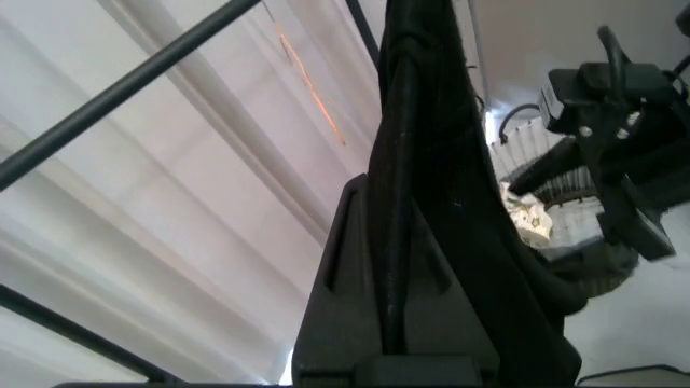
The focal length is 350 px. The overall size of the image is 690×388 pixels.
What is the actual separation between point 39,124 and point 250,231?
2.062 ft

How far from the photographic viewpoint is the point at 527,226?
0.774m

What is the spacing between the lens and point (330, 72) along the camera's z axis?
124.1 cm

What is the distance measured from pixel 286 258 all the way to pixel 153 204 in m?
0.511

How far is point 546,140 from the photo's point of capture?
3.329 feet

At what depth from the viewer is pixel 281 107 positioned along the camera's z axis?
115.7 centimetres

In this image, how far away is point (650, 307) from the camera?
0.961m

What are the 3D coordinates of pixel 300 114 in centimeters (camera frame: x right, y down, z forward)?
(-15.1, -27.9, 120.6)

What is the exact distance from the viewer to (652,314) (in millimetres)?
949

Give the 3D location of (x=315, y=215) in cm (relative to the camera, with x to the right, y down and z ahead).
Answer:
(-11.2, 7.4, 136.1)

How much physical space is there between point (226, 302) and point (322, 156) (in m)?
0.619

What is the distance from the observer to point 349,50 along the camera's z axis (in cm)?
126.4

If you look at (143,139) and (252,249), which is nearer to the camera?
(143,139)

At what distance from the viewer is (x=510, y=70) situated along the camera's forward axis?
5.306 ft

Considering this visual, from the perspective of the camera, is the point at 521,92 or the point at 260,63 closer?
the point at 260,63

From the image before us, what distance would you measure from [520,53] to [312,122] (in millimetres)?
1003

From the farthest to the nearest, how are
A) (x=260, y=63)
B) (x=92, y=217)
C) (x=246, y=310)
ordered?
(x=246, y=310) > (x=260, y=63) > (x=92, y=217)

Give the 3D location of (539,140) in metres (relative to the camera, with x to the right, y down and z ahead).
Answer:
(0.566, -0.161, 1.015)

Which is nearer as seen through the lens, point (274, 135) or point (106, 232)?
point (106, 232)

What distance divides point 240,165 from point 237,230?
0.726ft

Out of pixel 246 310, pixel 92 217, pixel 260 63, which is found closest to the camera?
pixel 92 217

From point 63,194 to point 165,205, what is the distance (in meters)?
0.238

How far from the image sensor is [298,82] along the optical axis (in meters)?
1.170
